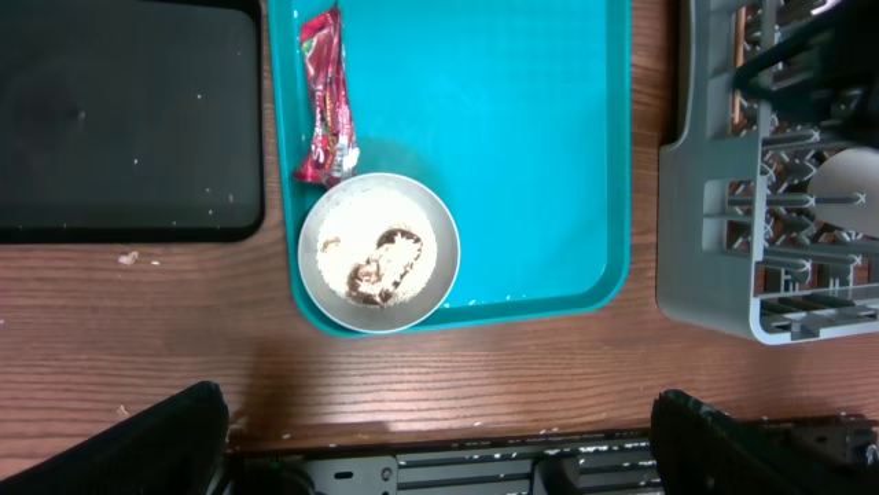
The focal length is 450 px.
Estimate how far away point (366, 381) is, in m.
0.386
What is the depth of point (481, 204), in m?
0.393
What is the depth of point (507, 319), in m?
0.398
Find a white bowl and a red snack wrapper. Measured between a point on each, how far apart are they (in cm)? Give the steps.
White bowl: pixel (364, 318), depth ≈ 34.6 cm
Red snack wrapper: pixel (327, 165), depth ≈ 32.8 cm
Difference in the image plane ≈ 11.7 cm
Depth difference = 34.6 − 32.8 = 1.8 cm
Distance = √(difference in the image plane² + depth difference²) = √(11.7² + 1.8²) = 11.8 cm
